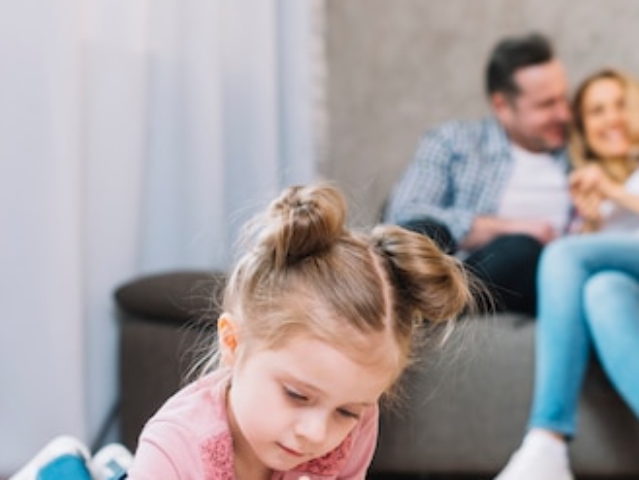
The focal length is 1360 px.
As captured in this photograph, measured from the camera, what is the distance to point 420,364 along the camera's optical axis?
2.61 meters

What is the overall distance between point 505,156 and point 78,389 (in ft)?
3.46

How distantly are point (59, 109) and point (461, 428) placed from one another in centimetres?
109

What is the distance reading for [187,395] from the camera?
125cm

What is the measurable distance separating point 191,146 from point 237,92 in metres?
0.25

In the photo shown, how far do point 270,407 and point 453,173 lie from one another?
1946 millimetres

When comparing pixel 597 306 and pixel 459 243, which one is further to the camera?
pixel 459 243

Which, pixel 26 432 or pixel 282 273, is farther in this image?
pixel 26 432

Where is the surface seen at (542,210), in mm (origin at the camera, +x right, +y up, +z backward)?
(489, 64, -2964)

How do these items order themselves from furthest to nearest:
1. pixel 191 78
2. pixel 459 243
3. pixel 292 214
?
pixel 191 78
pixel 459 243
pixel 292 214

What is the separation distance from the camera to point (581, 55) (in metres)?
3.60

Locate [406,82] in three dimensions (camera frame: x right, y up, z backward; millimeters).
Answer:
(248, 445, -3867)

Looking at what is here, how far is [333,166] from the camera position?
399 centimetres

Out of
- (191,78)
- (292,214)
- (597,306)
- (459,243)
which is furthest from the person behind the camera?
(191,78)

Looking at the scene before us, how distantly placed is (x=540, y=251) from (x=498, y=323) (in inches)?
7.3

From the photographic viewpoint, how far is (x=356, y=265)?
3.83 feet

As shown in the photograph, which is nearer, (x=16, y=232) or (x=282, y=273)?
(x=282, y=273)

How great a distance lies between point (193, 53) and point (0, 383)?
955mm

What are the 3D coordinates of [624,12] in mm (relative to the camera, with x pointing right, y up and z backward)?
(799, 597, -3545)

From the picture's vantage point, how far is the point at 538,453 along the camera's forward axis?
2.35m

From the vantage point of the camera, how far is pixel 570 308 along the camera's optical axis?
2.43 m

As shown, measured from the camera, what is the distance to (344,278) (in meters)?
1.15

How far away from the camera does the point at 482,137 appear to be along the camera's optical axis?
3057 mm
